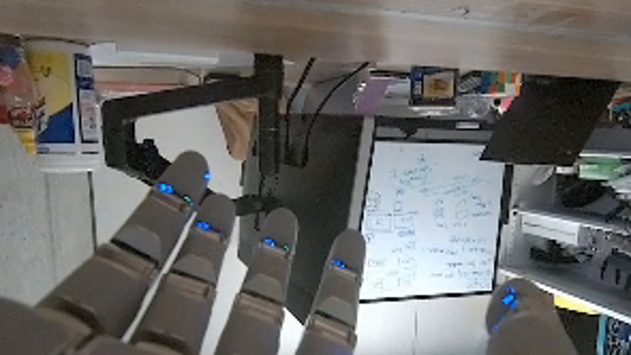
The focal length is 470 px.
What's the straight distance from the spot at pixel (82, 13) over to the spot at pixel (527, 257), in metres? 2.65 m
Now determine: the spot at pixel (146, 75) or the spot at pixel (16, 9), which is farther from the camera? The spot at pixel (146, 75)
Need depth of the spot at pixel (527, 257) from the camera. Give it in metres. 2.66 m
Is it more than 2 m from the camera to the spot at pixel (454, 165)? (yes/no) Yes
What depth would a depth sensor at the camera report for the spot at pixel (304, 242), in metres? 0.87 m
Based on this photo, what's the distance between the spot at pixel (146, 75) and the spot at pixel (16, 9), in metres? 0.74 m
Is the spot at pixel (433, 193) in front of the spot at pixel (82, 13), as seen from the camera? (yes/no) No
Between the spot at pixel (454, 165) and the spot at pixel (433, 193), what's the distance, in metres? 0.17 m
